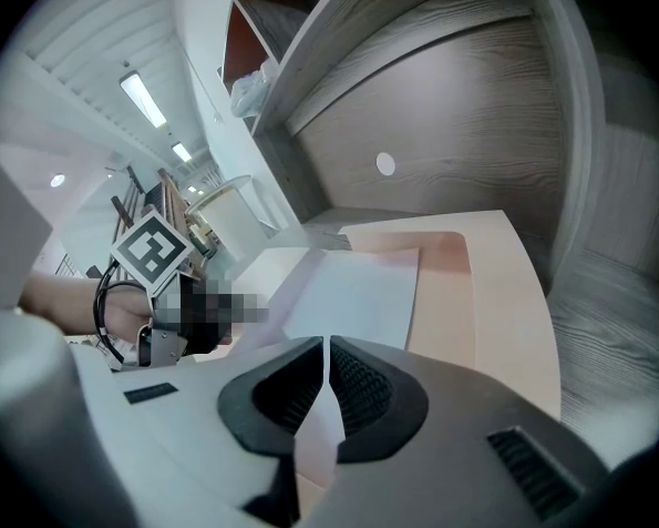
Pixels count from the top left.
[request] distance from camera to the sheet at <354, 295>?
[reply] 9.4 inches
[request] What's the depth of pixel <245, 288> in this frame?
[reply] 14.0 inches
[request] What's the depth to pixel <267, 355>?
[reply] 3.1 inches
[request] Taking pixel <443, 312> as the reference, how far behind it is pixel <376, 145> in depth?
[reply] 5.1 inches
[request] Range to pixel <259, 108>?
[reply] 10.2 inches
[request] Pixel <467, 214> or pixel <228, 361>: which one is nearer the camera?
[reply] Pixel <228, 361>
